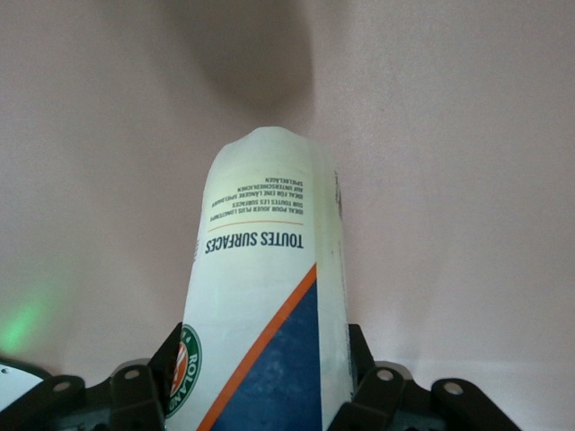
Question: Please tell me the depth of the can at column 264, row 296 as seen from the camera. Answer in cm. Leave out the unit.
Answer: 12.1

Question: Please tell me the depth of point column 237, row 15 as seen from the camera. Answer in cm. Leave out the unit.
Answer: 20.9

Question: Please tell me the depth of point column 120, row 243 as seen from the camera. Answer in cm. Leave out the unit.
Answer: 35.1

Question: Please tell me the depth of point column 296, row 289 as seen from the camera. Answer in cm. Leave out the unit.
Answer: 12.3

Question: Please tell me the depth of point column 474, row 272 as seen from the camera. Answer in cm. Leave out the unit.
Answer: 34.5

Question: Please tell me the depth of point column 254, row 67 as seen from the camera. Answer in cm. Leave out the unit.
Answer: 22.9

